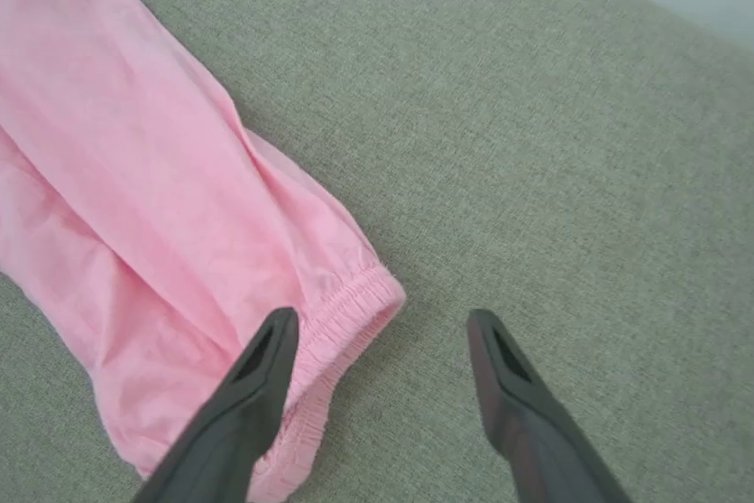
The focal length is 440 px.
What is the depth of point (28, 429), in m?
0.209
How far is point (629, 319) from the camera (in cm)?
21.9
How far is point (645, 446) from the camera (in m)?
0.204
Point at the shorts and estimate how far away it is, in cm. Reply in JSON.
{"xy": [107, 193], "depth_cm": 21.1}
